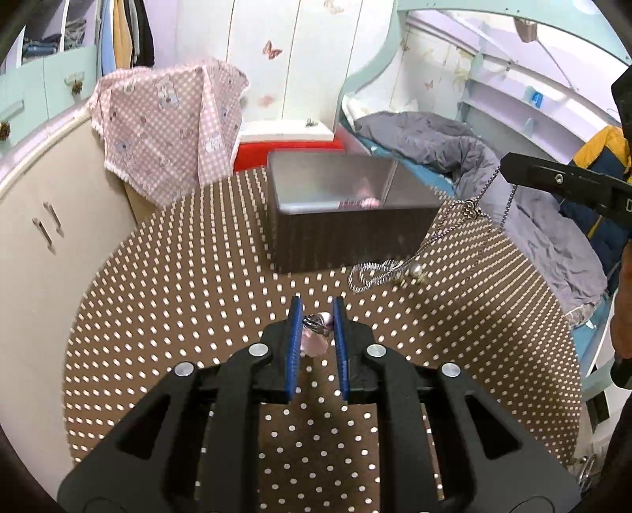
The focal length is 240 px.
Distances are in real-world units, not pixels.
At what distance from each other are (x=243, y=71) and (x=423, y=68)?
1300 millimetres

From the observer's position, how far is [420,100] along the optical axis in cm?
155.7

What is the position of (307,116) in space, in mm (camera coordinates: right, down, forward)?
(-66, -876, 1516)

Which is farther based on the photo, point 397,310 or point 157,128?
point 157,128

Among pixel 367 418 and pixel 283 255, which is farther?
pixel 283 255

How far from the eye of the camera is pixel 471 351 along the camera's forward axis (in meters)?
0.164

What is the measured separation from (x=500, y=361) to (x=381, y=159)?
239mm

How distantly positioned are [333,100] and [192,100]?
43.01 inches

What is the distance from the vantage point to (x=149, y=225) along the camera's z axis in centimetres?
21.9

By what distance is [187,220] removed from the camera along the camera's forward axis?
0.764ft

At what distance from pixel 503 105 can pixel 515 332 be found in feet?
6.397

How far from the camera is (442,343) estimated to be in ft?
0.558

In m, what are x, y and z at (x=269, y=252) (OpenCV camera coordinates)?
(-0.044, 0.007, 0.218)

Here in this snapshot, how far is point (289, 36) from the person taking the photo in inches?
42.22

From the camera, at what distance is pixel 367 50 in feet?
4.038

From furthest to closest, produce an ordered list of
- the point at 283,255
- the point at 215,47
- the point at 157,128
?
the point at 215,47 → the point at 157,128 → the point at 283,255

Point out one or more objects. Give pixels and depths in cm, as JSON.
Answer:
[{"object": "dotted round table", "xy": [198, 317], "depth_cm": 16.1}, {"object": "grey metal box", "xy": [348, 213], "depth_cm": 17.1}]

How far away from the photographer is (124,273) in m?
0.172
